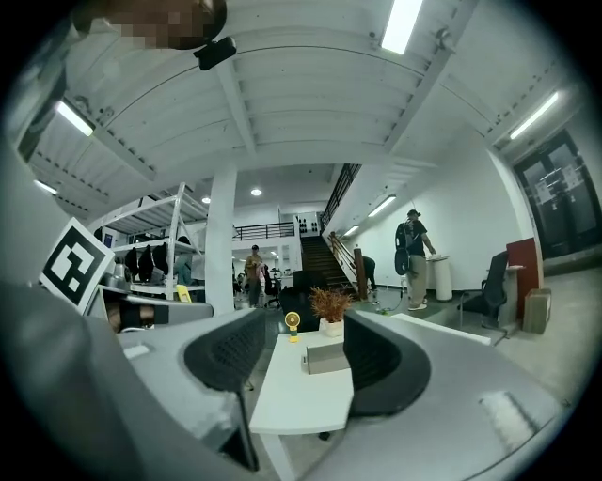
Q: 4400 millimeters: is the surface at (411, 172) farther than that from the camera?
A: No.
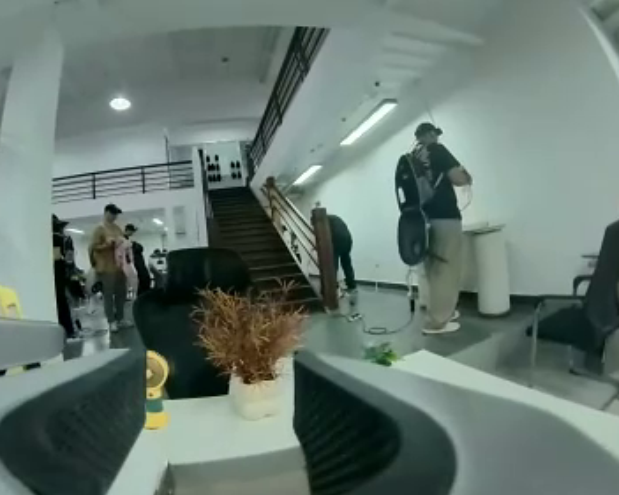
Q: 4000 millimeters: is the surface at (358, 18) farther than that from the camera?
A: No.
